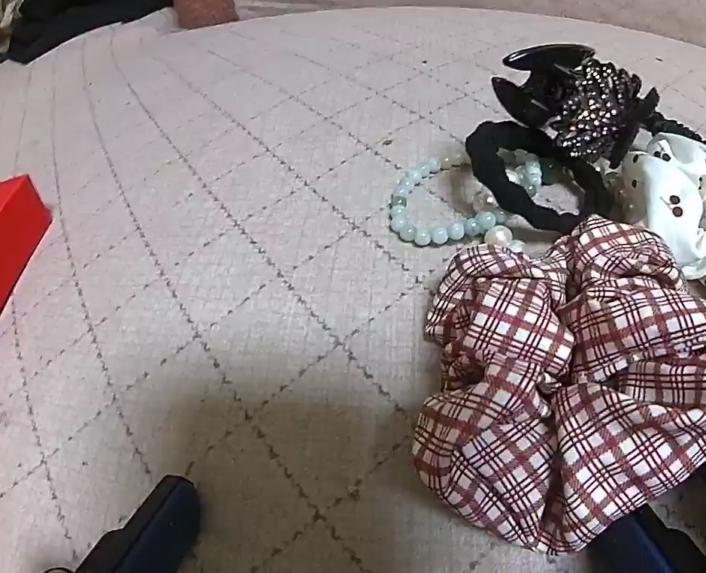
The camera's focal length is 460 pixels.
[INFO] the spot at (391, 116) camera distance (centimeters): 21.2
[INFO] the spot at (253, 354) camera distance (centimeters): 13.2
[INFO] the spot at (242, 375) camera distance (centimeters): 12.8
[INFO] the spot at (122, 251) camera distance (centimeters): 17.2
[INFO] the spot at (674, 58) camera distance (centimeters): 27.4
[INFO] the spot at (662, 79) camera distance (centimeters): 24.0
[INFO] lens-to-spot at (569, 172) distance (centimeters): 16.4
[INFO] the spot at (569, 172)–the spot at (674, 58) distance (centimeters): 25.0
